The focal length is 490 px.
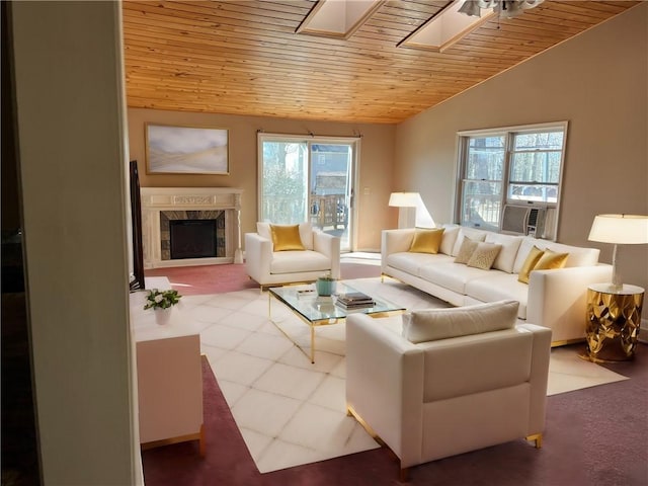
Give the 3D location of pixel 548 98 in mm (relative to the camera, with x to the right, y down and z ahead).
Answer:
(2473, -1591, 5359)

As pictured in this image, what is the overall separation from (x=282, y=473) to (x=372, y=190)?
633cm

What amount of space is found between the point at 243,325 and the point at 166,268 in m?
2.90

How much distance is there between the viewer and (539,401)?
8.26ft

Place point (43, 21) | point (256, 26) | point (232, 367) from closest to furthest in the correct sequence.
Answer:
point (43, 21) < point (232, 367) < point (256, 26)

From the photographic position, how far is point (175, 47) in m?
4.71

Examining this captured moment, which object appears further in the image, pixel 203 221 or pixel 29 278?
pixel 203 221

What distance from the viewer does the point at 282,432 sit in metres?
2.71

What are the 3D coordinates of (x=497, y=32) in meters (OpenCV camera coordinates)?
(1.75, -2.11, 4.89)

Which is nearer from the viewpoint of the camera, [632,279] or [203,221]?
[632,279]

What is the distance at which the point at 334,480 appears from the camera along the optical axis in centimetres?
230

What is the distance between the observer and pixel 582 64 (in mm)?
4930

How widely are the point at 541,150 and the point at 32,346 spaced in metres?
5.68

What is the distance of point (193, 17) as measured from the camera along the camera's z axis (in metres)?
4.16

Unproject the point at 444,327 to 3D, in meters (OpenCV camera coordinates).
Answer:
(0.58, 0.41, 2.35)

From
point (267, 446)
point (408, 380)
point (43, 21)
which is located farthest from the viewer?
point (267, 446)

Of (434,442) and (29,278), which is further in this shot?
(434,442)

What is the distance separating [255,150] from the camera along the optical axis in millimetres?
7414

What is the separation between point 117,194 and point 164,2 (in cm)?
352

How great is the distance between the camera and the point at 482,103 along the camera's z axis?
6.30m

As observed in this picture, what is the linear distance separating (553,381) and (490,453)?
1.18m

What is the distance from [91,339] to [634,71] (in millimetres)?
5052

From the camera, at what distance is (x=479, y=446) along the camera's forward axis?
2.43 metres
